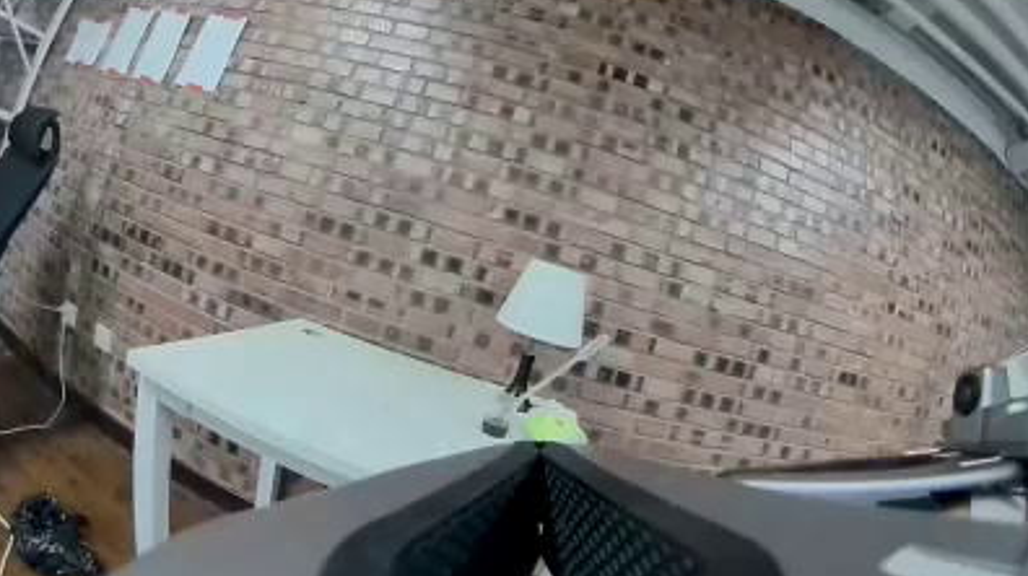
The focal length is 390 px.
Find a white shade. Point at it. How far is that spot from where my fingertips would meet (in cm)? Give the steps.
Where the fingertips would meet: at (561, 429), depth ≈ 11.0 cm
White shade: at (543, 310), depth ≈ 86.4 cm
Forward = object depth − fingertip depth = 86.4 − 11.0 = 75.4 cm
Right of the fingertips ≈ 1.2 cm
Down from the fingertips ≈ 8.1 cm
Total distance = √(forward² + right² + down²) = √(75.4² + 1.2² + 8.1²) = 75.8 cm
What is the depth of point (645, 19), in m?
1.20
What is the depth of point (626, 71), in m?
1.18
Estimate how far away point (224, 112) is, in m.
1.08
